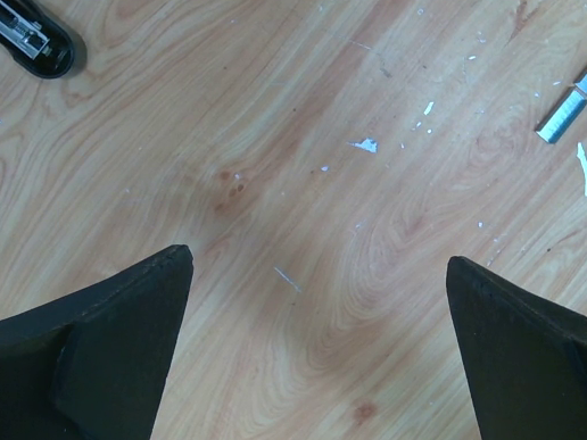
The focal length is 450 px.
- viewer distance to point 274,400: 290 millimeters
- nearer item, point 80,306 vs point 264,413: point 80,306
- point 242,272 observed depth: 272 millimeters
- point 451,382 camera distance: 290 millimeters
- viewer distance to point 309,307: 278 millimeters
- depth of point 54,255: 268 millimeters
